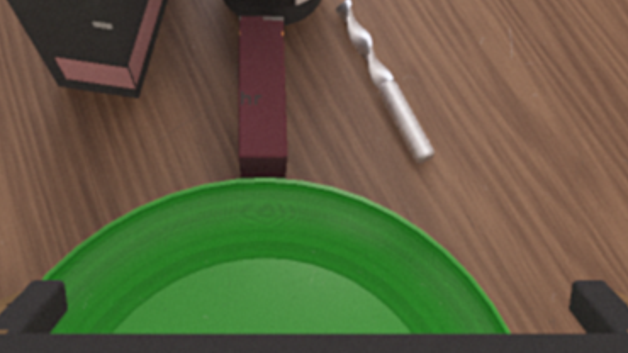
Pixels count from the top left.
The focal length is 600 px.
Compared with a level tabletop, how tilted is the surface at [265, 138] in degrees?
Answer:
0°.
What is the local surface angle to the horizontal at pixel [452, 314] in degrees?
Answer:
31°.
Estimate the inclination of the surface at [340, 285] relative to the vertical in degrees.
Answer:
89°.
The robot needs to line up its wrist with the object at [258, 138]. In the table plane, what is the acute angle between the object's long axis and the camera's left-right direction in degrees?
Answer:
87°.
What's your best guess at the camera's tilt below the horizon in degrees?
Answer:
67°.
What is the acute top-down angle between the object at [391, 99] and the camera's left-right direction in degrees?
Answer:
67°.
